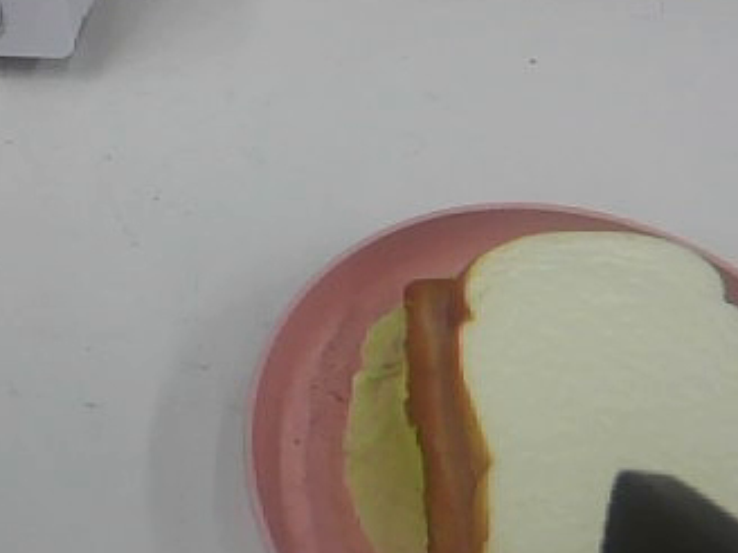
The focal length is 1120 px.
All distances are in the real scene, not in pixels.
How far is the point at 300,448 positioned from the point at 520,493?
85 millimetres

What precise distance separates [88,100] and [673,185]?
26.4cm

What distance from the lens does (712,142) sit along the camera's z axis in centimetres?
51.5

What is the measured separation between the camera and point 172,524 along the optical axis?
37.5 cm

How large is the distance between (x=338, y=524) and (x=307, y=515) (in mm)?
11

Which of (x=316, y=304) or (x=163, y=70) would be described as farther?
(x=163, y=70)

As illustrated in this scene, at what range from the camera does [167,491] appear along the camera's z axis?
15.07 inches

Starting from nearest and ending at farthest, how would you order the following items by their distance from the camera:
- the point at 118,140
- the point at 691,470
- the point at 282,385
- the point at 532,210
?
the point at 691,470
the point at 282,385
the point at 532,210
the point at 118,140

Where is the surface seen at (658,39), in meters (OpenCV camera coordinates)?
(0.140, -0.116, 0.563)

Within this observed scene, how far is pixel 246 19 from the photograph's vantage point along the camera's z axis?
55.9cm

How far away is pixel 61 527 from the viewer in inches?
14.63

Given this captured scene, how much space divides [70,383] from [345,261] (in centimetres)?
11.1

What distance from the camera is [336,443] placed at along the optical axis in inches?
15.04

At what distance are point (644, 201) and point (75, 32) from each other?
0.864ft

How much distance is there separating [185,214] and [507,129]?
15.2 centimetres

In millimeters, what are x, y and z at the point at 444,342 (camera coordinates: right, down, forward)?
(25, 22, 373)

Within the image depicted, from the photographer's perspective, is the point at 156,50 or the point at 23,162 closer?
the point at 23,162

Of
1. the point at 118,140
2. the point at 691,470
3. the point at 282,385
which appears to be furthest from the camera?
the point at 118,140

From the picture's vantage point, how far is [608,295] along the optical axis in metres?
0.38

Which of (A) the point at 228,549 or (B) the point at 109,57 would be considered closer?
(A) the point at 228,549

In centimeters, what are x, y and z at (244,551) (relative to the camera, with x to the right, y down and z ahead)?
(-4.1, 9.1, 37.0)

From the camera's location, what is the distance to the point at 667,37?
0.56m

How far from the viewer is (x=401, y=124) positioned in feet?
1.68
